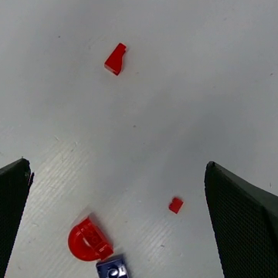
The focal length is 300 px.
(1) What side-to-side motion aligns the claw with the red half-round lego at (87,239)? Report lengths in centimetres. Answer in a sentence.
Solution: Measured sideways from the fingers, the position of the red half-round lego at (87,239) is 3.9 cm to the left.
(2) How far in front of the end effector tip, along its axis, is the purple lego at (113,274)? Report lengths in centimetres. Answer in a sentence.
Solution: Depth-wise, along the approach, the purple lego at (113,274) lies in front of the fingers by 0.6 cm.
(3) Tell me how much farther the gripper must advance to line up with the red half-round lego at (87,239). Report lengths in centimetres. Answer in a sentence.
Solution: The forward distance from the fingertips along the gripper's axis to the red half-round lego at (87,239) is 3.5 cm.
